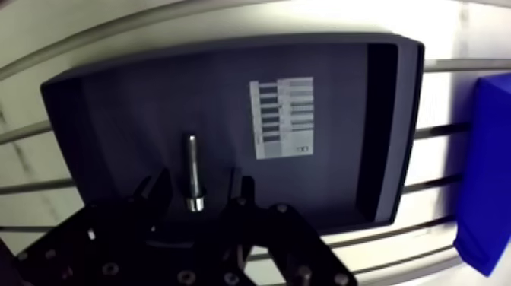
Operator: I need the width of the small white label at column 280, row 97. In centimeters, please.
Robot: 3.6 centimeters.
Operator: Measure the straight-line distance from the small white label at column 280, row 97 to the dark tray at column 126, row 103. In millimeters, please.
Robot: 92 millimeters.
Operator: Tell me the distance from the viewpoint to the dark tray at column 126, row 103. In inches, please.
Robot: 6.4 inches.
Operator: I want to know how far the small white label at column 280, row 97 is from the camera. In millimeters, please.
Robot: 163 millimeters.
